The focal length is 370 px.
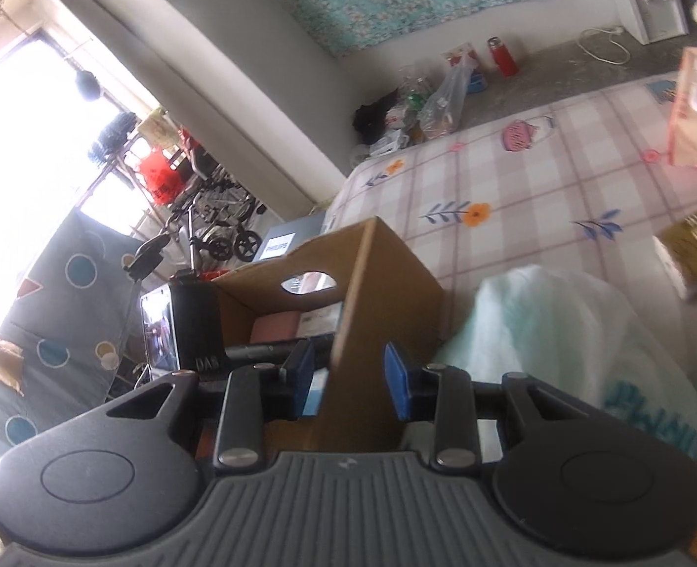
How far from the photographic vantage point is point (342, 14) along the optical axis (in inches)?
62.97

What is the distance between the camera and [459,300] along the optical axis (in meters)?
0.390

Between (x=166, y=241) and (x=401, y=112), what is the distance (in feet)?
5.908

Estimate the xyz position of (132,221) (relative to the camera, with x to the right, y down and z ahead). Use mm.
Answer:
(-1966, -550, 2923)

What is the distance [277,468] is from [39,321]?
3104 millimetres

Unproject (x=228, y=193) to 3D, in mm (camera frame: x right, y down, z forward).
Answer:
(-822, -615, 2386)

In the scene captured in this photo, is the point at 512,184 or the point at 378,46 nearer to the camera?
the point at 512,184

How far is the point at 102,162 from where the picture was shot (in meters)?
2.574

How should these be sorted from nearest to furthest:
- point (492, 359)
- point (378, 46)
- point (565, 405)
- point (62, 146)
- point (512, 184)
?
point (565, 405)
point (492, 359)
point (512, 184)
point (378, 46)
point (62, 146)

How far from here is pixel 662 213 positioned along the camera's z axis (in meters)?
0.259

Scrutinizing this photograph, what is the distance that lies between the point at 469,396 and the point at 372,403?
0.206 metres

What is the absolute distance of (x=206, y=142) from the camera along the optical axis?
68.98 inches

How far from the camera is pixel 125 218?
2873 millimetres

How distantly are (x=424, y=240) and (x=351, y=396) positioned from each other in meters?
0.278

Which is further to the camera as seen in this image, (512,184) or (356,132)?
(356,132)

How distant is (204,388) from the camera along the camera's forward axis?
8.8 cm

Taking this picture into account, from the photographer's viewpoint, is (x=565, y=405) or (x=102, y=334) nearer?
(x=565, y=405)

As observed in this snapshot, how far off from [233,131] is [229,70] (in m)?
0.383

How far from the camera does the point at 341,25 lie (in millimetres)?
1666

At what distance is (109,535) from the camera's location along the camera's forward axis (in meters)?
0.035

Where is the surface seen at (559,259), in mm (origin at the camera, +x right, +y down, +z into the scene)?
(212, -23, 327)

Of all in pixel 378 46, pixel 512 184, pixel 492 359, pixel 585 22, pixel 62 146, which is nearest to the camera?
pixel 492 359

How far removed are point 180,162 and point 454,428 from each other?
2.813m
